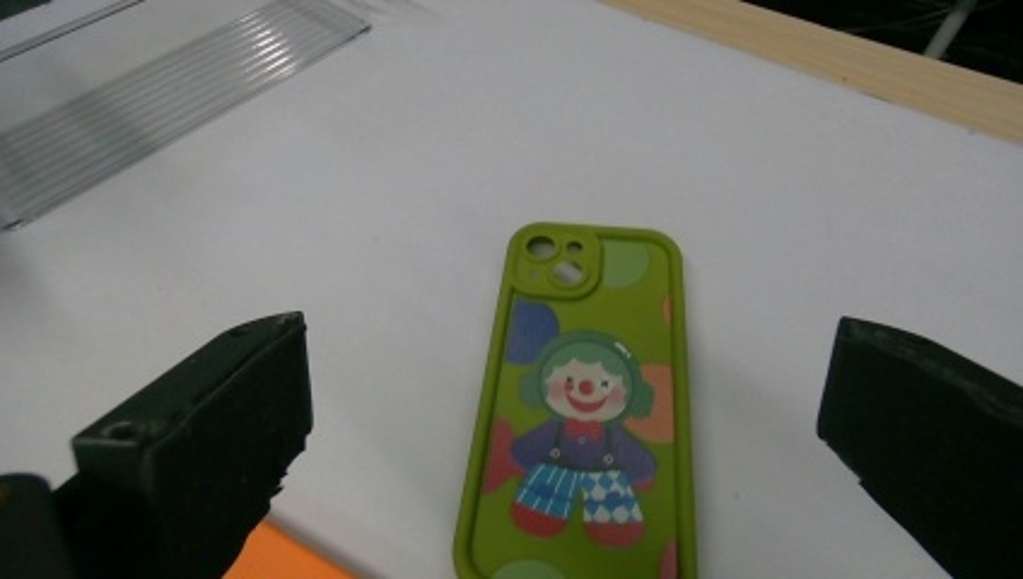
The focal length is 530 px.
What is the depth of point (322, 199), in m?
0.27
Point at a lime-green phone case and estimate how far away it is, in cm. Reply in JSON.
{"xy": [577, 495], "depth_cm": 17.2}
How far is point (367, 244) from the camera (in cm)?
25.1
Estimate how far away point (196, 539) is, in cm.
6.0
